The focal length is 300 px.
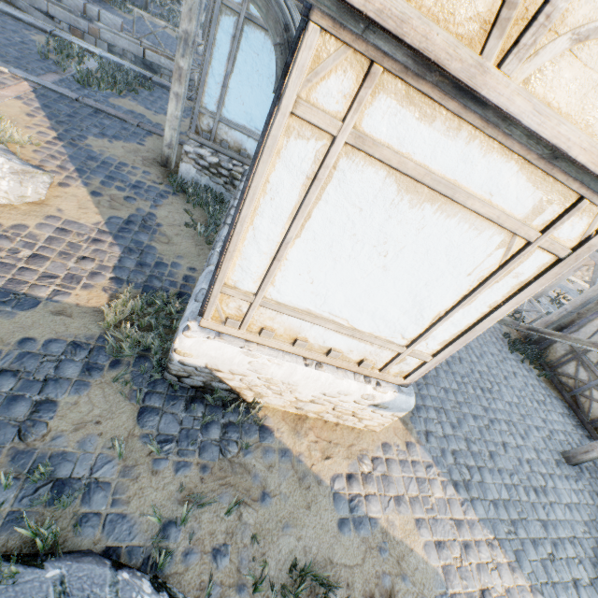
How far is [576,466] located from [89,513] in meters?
8.87

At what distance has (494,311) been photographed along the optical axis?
323 centimetres

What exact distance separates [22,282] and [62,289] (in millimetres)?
426

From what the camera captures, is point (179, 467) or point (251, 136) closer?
point (179, 467)

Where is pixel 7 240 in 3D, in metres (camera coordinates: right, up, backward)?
(-4.15, 0.83, -4.25)

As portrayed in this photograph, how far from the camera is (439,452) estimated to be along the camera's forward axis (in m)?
5.07

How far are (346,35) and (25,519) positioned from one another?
13.9 feet

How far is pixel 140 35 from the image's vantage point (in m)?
14.1

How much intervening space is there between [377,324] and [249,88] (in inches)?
219

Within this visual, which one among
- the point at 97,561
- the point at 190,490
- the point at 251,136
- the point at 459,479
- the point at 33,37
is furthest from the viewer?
the point at 33,37

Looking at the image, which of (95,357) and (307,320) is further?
(95,357)

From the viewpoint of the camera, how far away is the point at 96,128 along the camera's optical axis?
718 centimetres

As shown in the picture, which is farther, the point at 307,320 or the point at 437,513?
the point at 437,513

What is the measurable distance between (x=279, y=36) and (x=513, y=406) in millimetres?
8266

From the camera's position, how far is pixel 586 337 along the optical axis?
8.15m

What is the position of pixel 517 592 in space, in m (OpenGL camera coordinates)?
(2.94, -3.96, -4.03)

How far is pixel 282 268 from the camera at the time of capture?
2.94 meters

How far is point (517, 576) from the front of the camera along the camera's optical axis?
13.7ft

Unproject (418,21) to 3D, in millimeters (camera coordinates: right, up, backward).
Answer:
(609, 1416, -1528)

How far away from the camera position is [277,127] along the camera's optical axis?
6.75 feet

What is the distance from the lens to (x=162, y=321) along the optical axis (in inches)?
172

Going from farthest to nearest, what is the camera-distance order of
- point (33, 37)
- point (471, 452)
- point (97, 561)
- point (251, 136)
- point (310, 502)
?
point (33, 37), point (251, 136), point (471, 452), point (310, 502), point (97, 561)

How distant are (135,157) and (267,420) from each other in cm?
676
